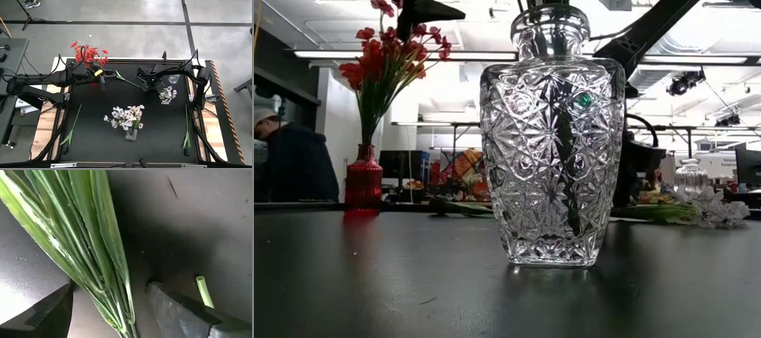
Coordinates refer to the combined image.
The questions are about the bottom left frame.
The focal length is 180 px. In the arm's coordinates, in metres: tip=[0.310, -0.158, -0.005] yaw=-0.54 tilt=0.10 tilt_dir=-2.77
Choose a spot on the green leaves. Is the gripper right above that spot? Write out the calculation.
Green leaves: at (80, 234)
Going straight down, the gripper lands at: (117, 290)
Gap right in the image ≈ -0.020 m
Gap up in the image ≈ 0.038 m
Image right, in the arm's axes = (cos(yaw), sin(yaw)) = (cos(-0.54), sin(-0.54)) = (0.858, -0.514)
Image up, in the arm's axes = (-sin(yaw), cos(yaw)) = (0.514, 0.858)
Move = gap right × image right + gap up × image up = -0.020 × (0.858, -0.514) + 0.038 × (0.514, 0.858) = (0.002, 0.043) m
Goal = tip + move = (0.310, -0.158) + (0.002, 0.043) = (0.312, -0.115) m
Length of the move = √(0.002² + 0.043²) = 0.043 m
Lined up (within 0.02 m)? 0.043 ≥ 0.02, so no
